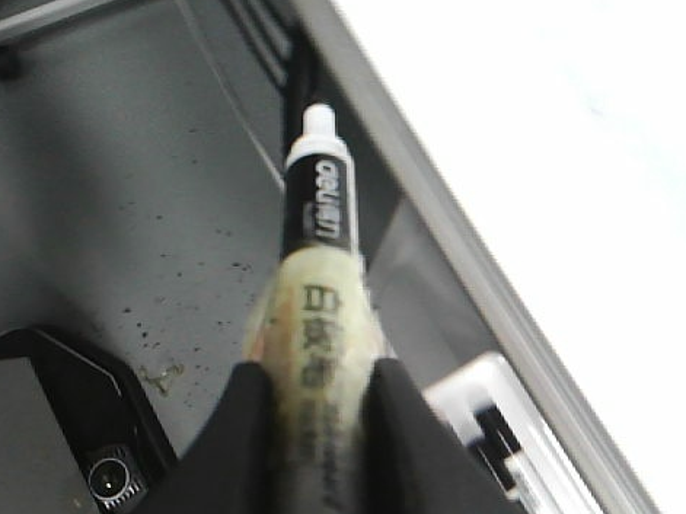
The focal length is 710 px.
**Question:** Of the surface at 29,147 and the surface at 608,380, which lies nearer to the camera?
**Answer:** the surface at 608,380

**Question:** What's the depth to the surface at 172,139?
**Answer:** 4.1 ft

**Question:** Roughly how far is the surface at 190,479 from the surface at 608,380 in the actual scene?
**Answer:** 0.8 ft

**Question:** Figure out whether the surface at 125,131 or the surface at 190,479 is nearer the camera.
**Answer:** the surface at 190,479

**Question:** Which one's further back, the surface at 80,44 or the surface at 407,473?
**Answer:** the surface at 80,44

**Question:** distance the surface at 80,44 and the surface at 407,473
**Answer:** 4.6 ft

